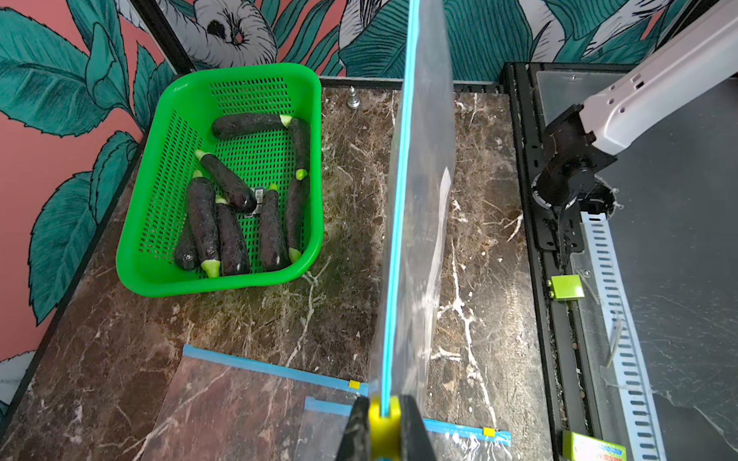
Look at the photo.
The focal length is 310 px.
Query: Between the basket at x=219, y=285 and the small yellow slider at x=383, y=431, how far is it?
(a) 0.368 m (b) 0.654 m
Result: (a)
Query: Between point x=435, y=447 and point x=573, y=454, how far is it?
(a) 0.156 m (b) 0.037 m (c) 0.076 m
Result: (a)
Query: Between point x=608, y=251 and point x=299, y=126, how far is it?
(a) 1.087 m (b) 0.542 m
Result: (b)
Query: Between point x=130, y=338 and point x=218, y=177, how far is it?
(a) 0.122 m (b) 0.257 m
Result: (b)
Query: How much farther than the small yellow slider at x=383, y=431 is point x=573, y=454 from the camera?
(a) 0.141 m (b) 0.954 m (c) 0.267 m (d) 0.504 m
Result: (c)
